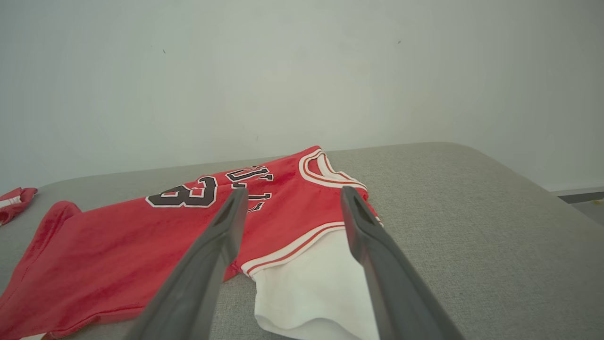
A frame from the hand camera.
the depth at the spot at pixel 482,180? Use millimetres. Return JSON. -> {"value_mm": 347}
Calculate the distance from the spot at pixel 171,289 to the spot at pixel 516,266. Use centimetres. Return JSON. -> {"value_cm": 29.5}
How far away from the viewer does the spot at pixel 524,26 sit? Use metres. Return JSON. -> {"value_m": 0.525}
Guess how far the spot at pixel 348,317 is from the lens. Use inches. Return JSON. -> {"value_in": 7.4}
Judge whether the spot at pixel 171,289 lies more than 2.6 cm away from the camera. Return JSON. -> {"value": true}
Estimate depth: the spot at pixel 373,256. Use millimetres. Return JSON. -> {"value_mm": 77}
